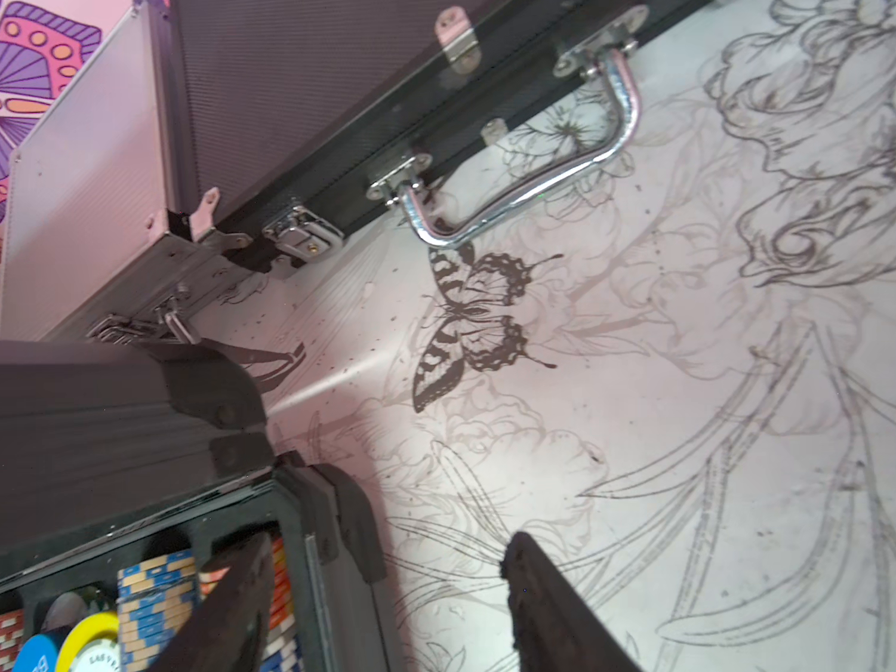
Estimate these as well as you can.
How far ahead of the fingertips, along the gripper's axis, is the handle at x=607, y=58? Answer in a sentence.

In the pointing direction, the distance still to close between the jaws and the handle at x=607, y=58 is 124 mm.

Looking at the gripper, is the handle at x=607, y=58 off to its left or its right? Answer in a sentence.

Compared with the jaws, the handle at x=607, y=58 is off to the right.

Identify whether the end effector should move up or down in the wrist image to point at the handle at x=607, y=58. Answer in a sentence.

Aiming the end effector at the handle at x=607, y=58 requires, in the camera image, a move up.

